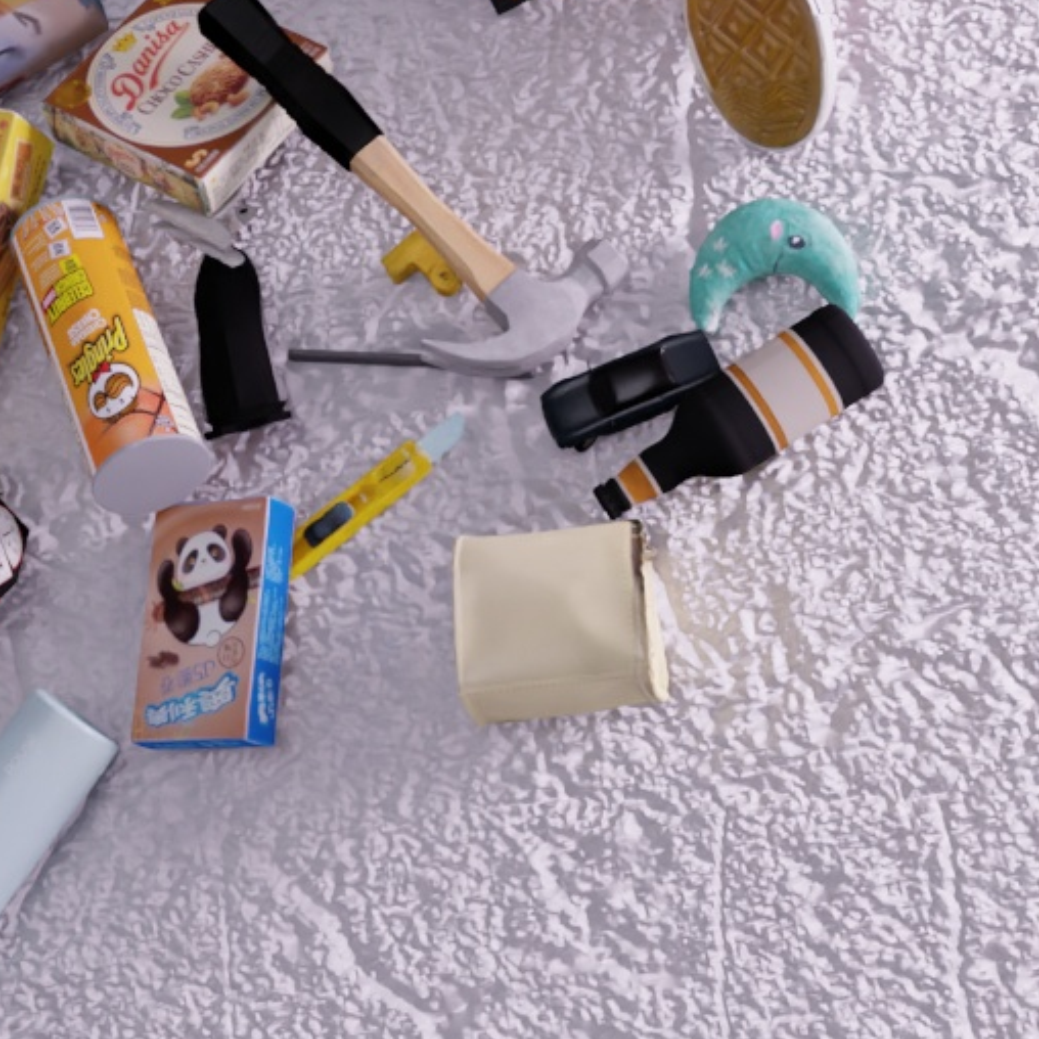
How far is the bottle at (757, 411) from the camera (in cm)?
111.5
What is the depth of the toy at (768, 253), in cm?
116.2
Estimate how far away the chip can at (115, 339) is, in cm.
121.0
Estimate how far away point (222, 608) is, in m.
1.14
